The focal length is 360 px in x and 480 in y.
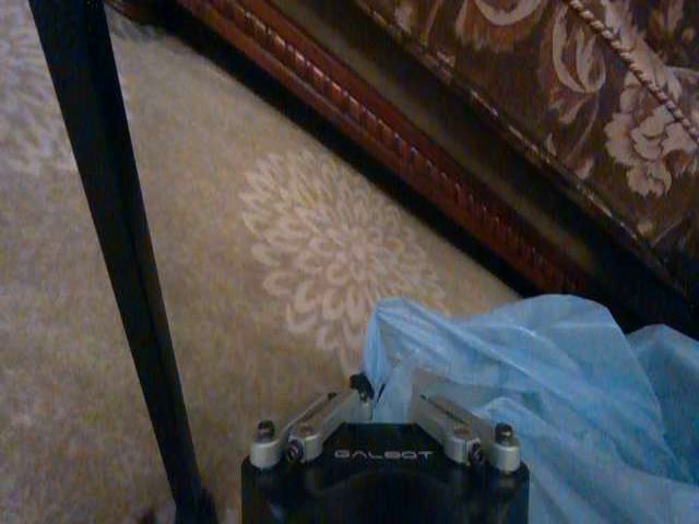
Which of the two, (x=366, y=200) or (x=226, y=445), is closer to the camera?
(x=226, y=445)

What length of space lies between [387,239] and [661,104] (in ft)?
1.714

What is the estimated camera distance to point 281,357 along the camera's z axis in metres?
0.464

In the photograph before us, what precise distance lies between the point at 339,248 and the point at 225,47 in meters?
0.452

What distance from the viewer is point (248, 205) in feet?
1.892

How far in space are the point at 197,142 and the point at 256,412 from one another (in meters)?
0.363

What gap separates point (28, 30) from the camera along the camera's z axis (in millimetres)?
505

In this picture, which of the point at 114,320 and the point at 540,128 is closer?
the point at 114,320

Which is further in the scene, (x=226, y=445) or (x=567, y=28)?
(x=567, y=28)

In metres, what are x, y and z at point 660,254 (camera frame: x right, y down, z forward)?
(0.643, -0.015, 0.743)

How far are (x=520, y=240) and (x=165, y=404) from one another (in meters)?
0.810

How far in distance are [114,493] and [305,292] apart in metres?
0.305

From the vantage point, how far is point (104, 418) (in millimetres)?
315

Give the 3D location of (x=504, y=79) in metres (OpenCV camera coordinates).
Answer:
(0.249, -0.232, 0.592)

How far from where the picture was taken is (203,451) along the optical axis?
360 millimetres

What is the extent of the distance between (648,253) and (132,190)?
92.6 centimetres

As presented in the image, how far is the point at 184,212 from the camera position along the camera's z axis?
1.634 feet

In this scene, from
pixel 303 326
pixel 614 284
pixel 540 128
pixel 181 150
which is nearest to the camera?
pixel 303 326

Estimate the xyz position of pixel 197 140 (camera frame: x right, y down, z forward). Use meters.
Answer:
(-0.264, -0.156, 0.591)

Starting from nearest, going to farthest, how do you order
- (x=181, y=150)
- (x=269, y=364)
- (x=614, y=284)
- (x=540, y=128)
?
(x=269, y=364) → (x=181, y=150) → (x=540, y=128) → (x=614, y=284)

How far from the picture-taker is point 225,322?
44.7 centimetres

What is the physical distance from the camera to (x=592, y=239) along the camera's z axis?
2.767ft

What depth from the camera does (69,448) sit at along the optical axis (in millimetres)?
290
